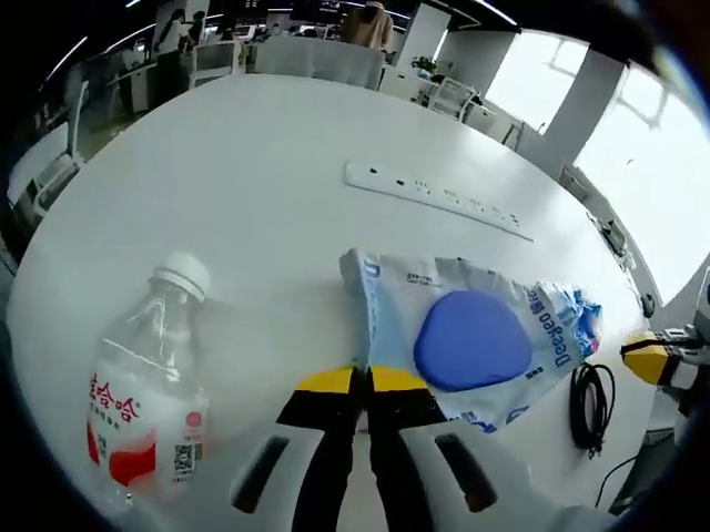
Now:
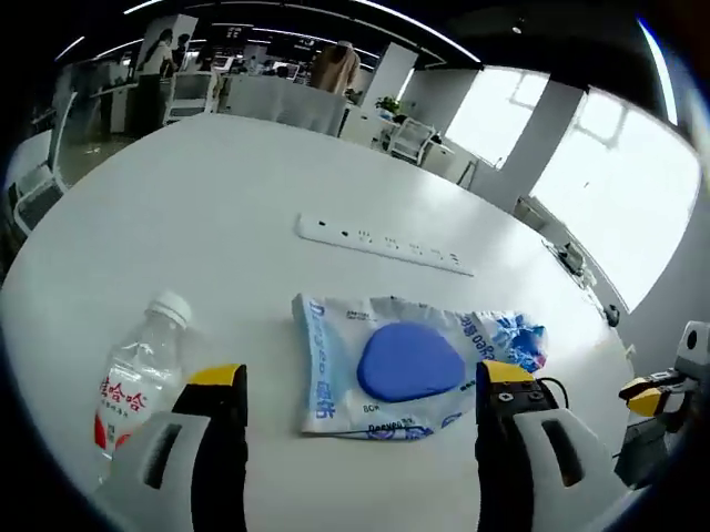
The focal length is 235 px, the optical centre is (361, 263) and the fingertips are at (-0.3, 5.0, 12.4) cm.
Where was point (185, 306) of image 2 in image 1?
[201, 271]
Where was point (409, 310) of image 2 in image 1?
[477, 276]
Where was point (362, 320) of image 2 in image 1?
[424, 285]
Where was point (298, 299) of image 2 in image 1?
[351, 256]
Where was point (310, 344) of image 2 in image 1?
[367, 314]
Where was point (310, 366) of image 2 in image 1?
[366, 343]
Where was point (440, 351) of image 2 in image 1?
[508, 330]
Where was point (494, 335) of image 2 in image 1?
[559, 312]
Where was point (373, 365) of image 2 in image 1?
[433, 343]
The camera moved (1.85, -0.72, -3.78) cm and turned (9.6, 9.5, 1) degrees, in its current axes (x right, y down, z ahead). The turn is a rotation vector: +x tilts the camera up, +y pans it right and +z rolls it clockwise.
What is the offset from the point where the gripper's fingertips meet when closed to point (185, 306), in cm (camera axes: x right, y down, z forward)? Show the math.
In image 1: (201, 271)
Lens distortion: too large to triangulate
Estimated depth ≈ 12.0 cm
Right of the camera ≈ -11.6 cm
Down from the camera ≈ 2.8 cm
Offset = (right, down, depth) - fingertips = (-11.6, 2.8, 12.0) - (-0.3, 5.0, 12.4) = (-11.3, -2.2, -0.4) cm
Would closing now pinch that exact spot? no
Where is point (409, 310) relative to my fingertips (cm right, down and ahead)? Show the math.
In image 1: (477, 276)
Lens distortion: too large to triangulate
Estimated depth ≈ 22.6 cm
Right of the camera ≈ 4.8 cm
Down from the camera ≈ 4.7 cm
Offset = (right, down, depth) - fingertips = (4.8, 4.7, 22.6) - (-0.3, 5.0, 12.4) = (5.1, -0.3, 10.2) cm
Would closing now pinch that exact spot? no
